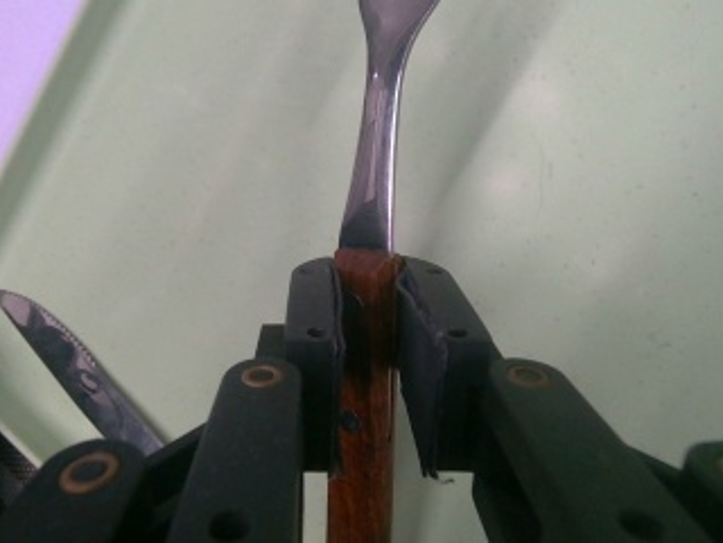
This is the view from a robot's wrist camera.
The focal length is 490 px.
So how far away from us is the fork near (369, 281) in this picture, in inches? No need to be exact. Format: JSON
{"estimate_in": 4}
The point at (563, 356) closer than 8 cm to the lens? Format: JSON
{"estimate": false}
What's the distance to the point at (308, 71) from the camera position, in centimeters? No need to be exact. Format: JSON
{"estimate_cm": 15}
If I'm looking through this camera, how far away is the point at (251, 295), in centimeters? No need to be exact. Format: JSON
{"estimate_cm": 15}
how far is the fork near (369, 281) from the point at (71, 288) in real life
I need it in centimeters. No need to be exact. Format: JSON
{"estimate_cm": 12}
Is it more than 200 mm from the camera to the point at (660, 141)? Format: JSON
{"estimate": false}
